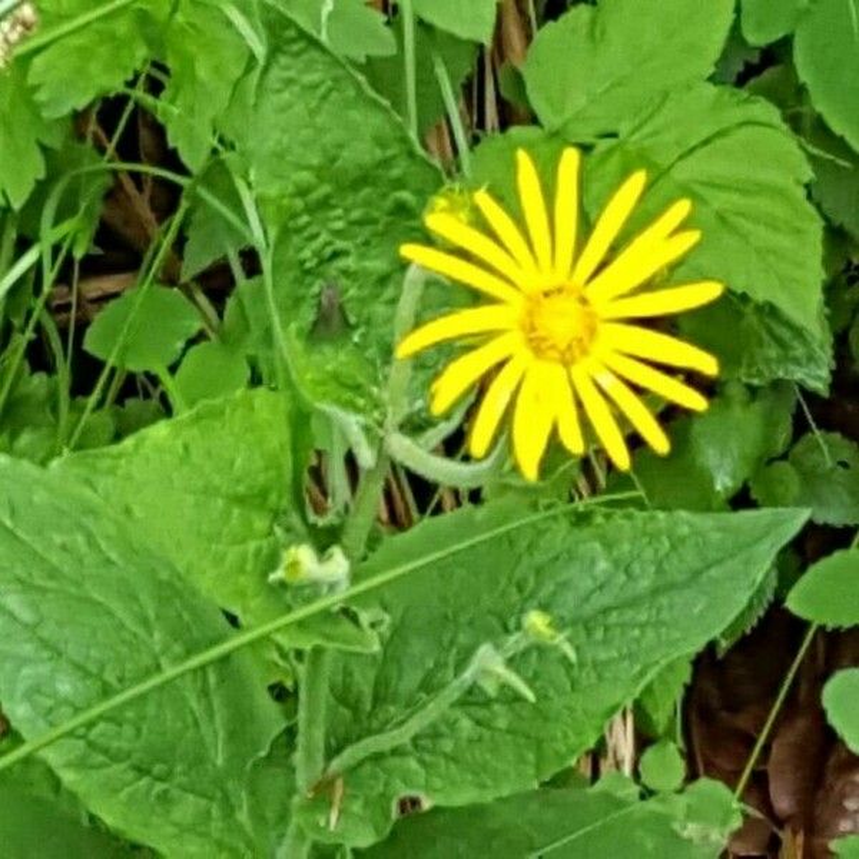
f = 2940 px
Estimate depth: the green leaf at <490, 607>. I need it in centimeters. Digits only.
50.8
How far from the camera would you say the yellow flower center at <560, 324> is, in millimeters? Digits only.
477
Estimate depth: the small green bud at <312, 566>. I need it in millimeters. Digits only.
455
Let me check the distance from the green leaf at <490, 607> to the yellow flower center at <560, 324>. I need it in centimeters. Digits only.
5.8
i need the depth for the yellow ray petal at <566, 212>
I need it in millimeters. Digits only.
499
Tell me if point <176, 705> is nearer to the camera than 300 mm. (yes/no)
No.
